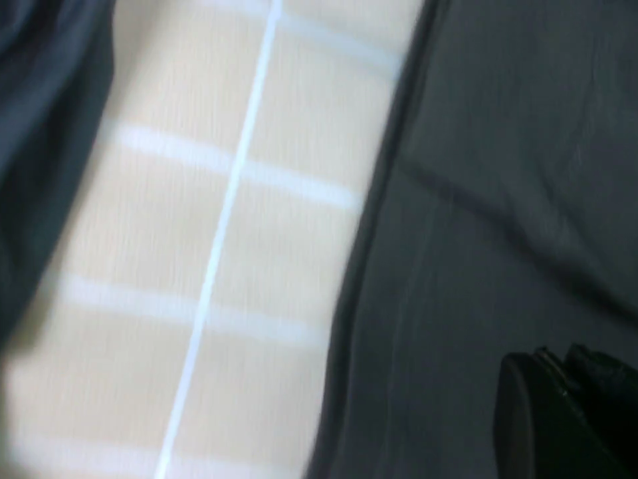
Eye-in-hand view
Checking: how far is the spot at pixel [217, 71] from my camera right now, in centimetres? Roughly 15.9 cm from the viewpoint.
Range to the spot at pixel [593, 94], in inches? Approximately 7.5 in.
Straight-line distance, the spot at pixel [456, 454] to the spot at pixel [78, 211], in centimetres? Close to 13.0 cm.
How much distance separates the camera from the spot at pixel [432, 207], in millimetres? I'd say 176 mm.
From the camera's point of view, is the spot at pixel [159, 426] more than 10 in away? No
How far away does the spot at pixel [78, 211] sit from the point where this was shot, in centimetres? 14.9 cm from the camera.
